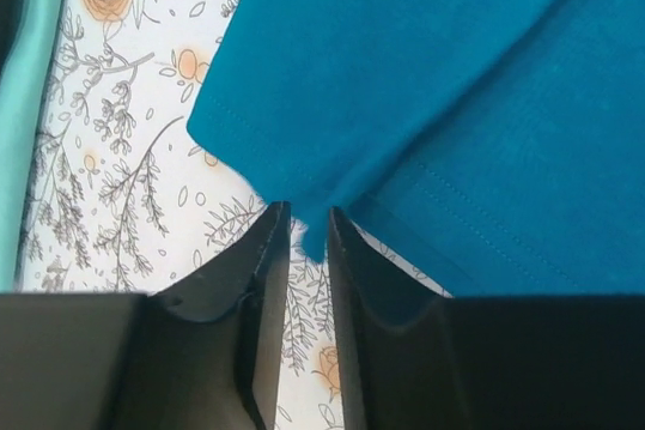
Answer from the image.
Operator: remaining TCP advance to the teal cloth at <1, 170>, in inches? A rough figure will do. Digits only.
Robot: 3
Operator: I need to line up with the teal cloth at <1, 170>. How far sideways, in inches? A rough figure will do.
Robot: left 7
